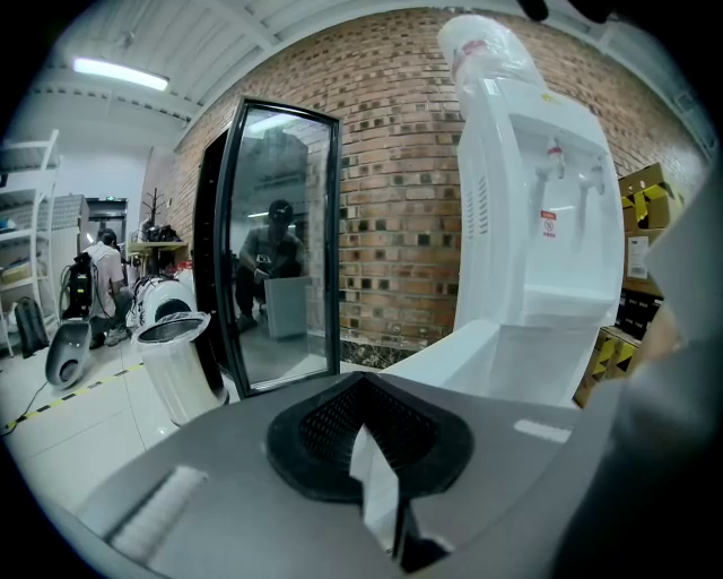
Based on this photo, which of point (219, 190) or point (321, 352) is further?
point (321, 352)

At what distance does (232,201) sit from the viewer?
0.382 meters

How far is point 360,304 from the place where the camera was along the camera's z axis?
735 mm

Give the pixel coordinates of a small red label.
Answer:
(548, 223)

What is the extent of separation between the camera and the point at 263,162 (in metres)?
0.410

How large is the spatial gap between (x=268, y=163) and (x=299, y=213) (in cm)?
19.1

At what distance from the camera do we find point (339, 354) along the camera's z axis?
0.627 m

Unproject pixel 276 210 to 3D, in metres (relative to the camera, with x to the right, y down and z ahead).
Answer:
(-0.256, -0.239, 0.465)

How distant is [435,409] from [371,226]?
0.676m

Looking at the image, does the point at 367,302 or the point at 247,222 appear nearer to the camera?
the point at 247,222

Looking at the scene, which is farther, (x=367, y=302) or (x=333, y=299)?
(x=367, y=302)

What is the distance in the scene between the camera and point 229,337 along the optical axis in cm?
41.4

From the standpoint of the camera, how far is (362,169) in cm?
63.0

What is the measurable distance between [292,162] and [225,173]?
0.696 feet

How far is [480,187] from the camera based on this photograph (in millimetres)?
274

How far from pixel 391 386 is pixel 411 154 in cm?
77.2

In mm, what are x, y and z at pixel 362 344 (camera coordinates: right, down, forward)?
(11, 251, 745)

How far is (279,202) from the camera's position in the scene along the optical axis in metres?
0.466
